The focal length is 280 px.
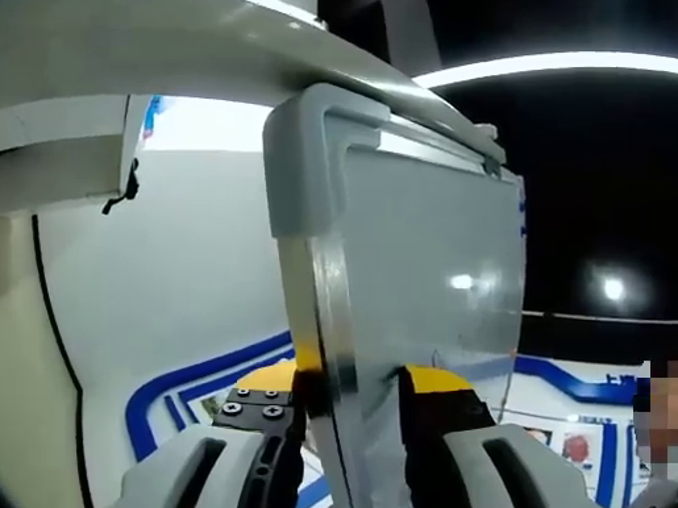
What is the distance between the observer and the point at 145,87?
0.061m

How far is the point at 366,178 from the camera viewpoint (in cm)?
10.3

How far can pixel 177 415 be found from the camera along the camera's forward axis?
3.576 feet

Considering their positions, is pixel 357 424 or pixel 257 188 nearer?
pixel 357 424

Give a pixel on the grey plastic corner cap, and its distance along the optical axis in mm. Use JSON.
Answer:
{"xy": [302, 157], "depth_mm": 80}

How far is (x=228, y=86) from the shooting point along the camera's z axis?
7.5 centimetres

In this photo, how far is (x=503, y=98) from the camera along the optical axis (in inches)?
59.11

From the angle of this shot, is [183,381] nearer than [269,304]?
Yes

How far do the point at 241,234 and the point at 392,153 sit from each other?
1.708 metres

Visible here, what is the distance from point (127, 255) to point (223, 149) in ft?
2.839

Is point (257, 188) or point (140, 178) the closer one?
point (140, 178)

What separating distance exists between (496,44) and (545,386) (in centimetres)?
234.8

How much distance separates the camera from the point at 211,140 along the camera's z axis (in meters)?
1.466

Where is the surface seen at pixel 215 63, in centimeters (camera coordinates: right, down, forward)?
(-3.7, -5.6, 6.3)

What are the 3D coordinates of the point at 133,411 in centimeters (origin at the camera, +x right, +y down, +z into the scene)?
(-108.6, 85.7, 99.2)

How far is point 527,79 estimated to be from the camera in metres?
1.336

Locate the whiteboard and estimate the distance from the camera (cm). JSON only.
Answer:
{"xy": [427, 275], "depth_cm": 14.2}

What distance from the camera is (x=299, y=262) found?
8.5 centimetres

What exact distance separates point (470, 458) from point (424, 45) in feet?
8.138
